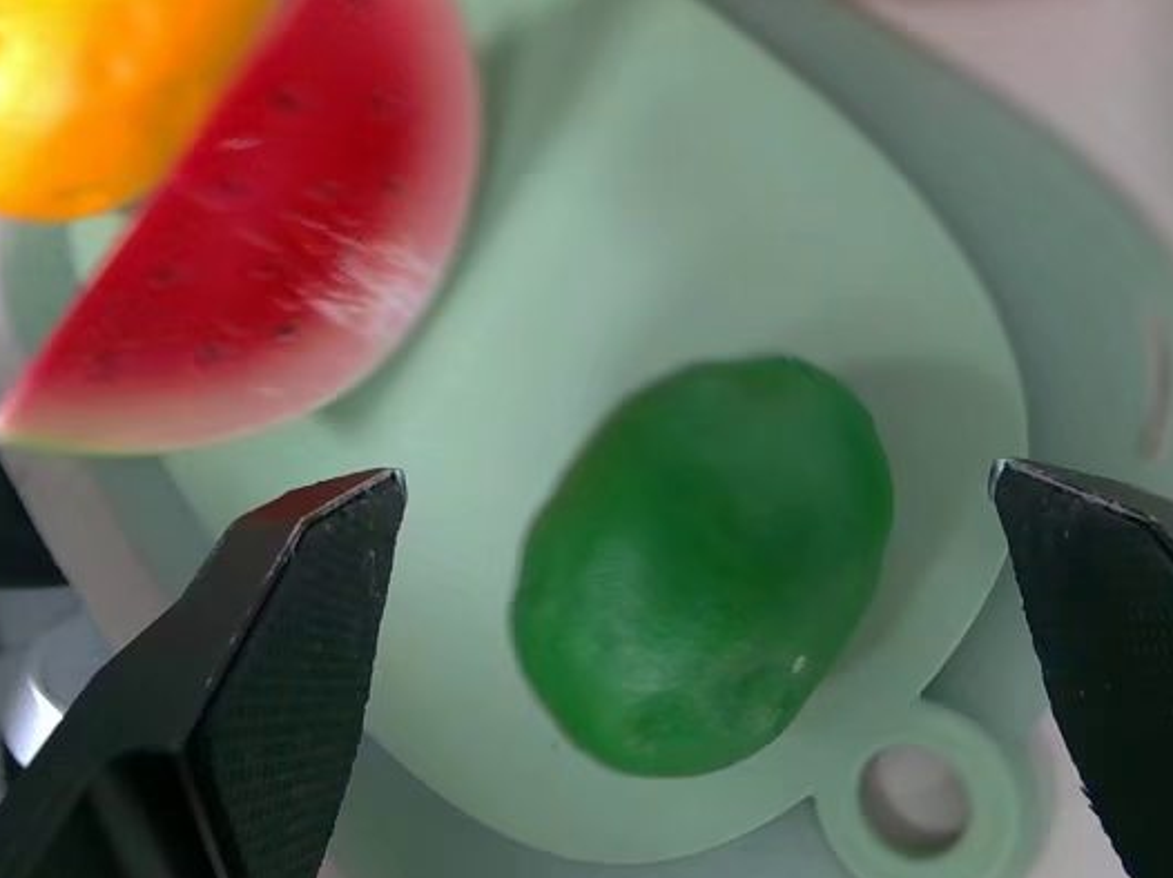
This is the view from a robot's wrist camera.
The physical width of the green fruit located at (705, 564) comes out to 53 millimetres.
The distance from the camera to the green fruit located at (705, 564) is 132 millimetres.
